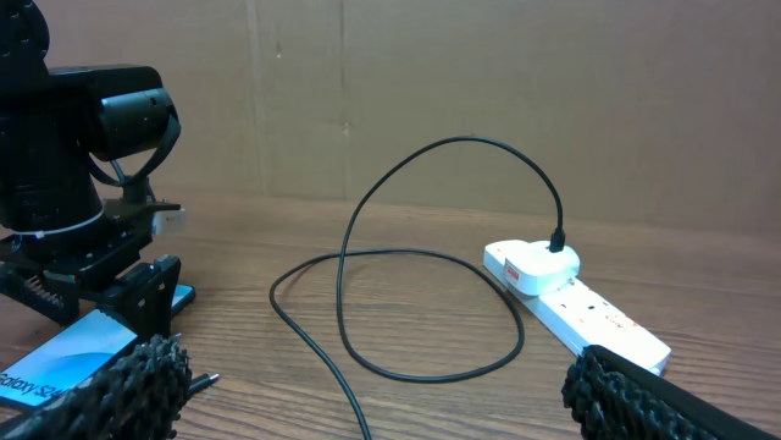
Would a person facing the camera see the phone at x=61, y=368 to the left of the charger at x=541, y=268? No
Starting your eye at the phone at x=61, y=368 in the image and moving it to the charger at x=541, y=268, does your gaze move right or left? Right
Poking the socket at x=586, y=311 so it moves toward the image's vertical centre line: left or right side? Right
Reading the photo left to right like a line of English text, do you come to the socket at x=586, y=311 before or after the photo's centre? After
